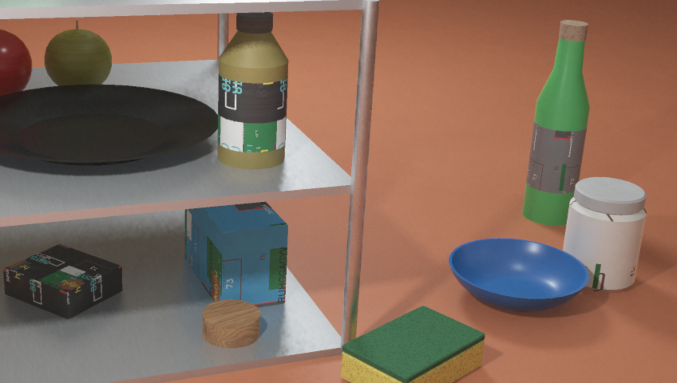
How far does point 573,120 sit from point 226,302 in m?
0.466

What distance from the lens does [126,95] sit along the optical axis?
100.2 centimetres

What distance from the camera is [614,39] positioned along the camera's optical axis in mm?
2157

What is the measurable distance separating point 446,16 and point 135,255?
1.377m

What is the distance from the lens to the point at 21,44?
0.994 m

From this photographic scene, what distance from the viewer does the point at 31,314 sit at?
0.932 m

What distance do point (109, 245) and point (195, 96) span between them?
0.583 ft

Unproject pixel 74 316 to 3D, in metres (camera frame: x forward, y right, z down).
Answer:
(0.934, -0.236, 0.112)

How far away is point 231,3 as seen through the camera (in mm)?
760

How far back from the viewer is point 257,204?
0.989 meters

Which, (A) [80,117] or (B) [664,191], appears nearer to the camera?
(A) [80,117]

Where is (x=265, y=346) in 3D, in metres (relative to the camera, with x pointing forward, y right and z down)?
(0.902, -0.063, 0.134)

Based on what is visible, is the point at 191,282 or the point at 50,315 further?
the point at 191,282

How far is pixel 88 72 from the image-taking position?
102.5cm

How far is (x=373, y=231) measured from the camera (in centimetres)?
116.5

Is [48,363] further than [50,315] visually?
No

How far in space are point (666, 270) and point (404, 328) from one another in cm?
36.4

